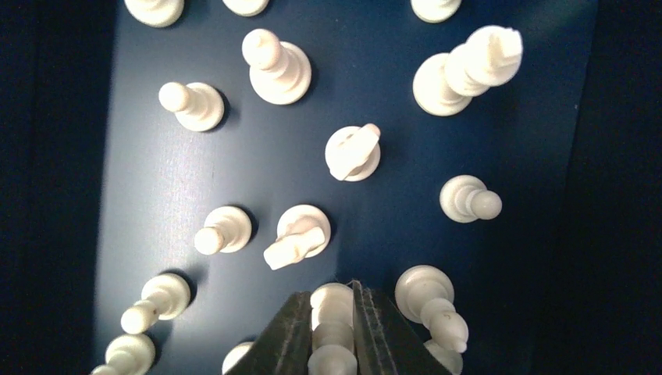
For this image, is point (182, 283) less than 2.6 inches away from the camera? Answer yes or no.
no
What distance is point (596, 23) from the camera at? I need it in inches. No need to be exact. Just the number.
4
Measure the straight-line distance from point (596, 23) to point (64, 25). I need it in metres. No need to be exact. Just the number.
0.18
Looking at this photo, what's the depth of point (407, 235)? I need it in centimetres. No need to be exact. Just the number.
12
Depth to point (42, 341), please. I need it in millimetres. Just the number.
120
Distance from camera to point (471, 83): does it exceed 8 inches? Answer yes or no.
no
